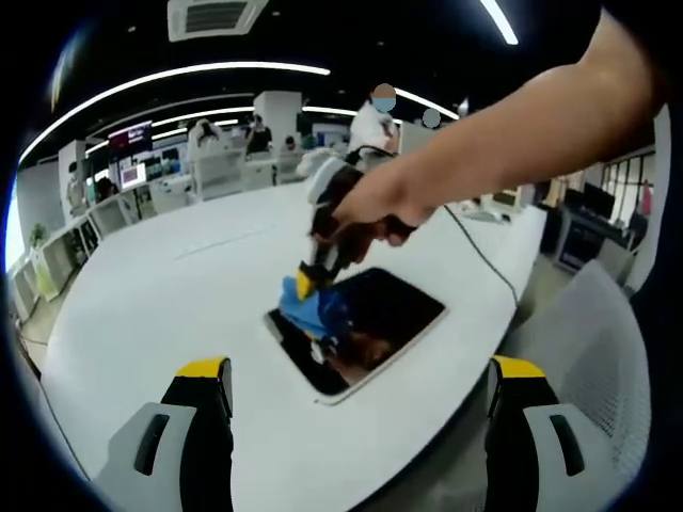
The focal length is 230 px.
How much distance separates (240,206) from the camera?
2.635ft

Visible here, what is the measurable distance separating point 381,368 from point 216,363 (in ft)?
0.616

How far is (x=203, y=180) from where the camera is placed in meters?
1.590

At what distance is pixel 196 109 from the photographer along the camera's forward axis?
3.834 metres

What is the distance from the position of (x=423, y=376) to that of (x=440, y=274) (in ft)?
0.771

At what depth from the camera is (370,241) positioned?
28.0cm

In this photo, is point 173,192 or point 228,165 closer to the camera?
point 228,165

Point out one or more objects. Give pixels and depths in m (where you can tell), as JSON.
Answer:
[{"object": "white table", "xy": [171, 288], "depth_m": 0.330}, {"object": "grey chair", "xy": [598, 352]}, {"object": "blue cleaning cloth", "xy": [317, 309], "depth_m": 0.272}, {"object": "black cable", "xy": [486, 256]}, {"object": "dark rectangular mirror", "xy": [396, 309]}]

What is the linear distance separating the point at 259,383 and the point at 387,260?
0.332 m

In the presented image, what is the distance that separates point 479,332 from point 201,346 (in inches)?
15.21

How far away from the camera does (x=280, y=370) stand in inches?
8.81

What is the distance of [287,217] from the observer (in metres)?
0.680

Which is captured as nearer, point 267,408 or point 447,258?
point 267,408

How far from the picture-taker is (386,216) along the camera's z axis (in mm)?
244

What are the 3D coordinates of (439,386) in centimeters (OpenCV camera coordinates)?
(9.3, 14.0, 21.0)

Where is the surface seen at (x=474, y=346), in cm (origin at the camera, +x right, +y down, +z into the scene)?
(16.1, 11.5, 25.9)

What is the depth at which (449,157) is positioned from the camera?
163mm

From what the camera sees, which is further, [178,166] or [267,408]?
[178,166]
